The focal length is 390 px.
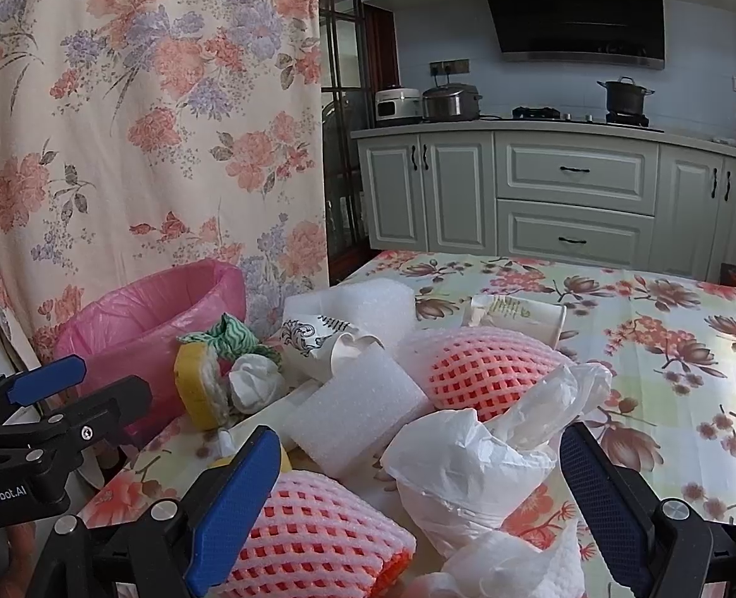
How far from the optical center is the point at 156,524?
6.5 centimetres

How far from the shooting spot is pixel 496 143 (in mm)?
1601

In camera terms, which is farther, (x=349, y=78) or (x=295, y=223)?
(x=349, y=78)

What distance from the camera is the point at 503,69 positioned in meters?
1.86

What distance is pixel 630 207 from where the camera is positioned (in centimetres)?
134.9

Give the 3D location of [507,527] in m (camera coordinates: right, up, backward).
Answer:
(0.077, -0.131, -0.185)

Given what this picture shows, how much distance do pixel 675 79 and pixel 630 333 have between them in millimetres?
2003

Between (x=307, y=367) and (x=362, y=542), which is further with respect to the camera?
(x=307, y=367)

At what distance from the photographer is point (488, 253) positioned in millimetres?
1863

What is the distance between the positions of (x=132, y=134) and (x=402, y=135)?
5.226 ft

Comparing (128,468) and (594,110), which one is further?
(594,110)

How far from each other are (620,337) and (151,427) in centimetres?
48.1

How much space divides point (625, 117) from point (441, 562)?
1.91 metres

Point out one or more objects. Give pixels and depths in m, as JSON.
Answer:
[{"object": "tissue", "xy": [501, 581], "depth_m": 0.114}, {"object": "crumpled white plastic bag", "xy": [482, 473], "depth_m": 0.167}]

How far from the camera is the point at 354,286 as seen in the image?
35.3 cm

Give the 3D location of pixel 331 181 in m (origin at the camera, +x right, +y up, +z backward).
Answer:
(-0.233, 0.713, -2.290)

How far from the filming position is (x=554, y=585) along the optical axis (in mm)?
111

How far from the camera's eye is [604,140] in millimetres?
1308
